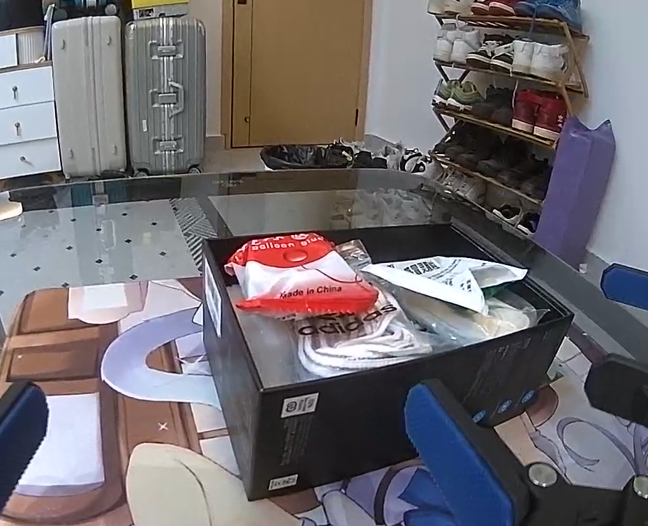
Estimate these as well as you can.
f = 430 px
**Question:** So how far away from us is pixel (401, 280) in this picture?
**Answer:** Close to 8.5 inches.

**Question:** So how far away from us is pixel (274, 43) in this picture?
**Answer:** Close to 86.9 inches.

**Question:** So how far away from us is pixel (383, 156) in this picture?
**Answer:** Close to 84.0 inches.

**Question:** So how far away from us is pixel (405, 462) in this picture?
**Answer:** Close to 7.9 inches.

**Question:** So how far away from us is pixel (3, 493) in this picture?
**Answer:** Close to 2.5 inches.

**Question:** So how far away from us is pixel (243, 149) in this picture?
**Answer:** Close to 93.7 inches.

